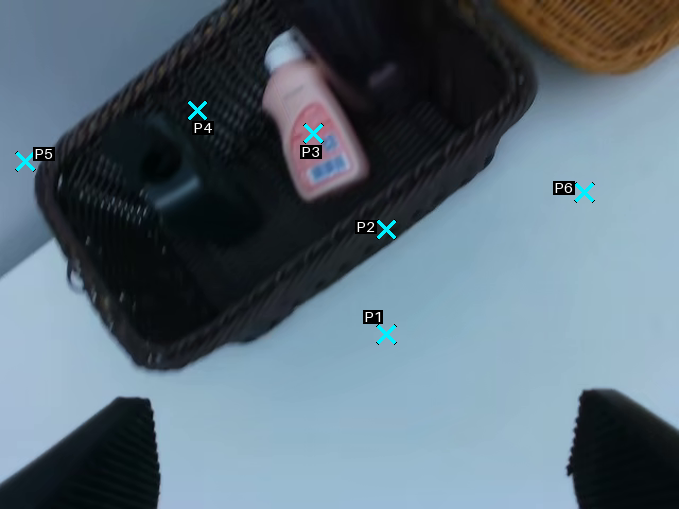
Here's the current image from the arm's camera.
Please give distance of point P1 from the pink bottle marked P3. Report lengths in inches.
The real-world distance between point P1 and the pink bottle marked P3 is approximately 6 inches.
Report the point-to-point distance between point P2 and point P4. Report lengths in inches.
Measured point to point, point P2 and point P4 are 7 inches apart.
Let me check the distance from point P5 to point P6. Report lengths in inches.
Going straight from point P5 to point P6 covers 16 inches.
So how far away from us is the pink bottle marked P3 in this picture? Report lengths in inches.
The depth at the pink bottle marked P3 is 17 inches.
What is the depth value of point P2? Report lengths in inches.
Point P2 is at a depth of 17 inches.
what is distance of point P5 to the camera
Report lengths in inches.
Point P5 sits 20 inches from the camera.
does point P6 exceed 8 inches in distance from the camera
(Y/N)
Y
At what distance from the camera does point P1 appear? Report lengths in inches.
Looking through the camera, point P1 is about 18 inches away.
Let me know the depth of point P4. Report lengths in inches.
The distance between the camera and point P4 comes out to 18 inches.
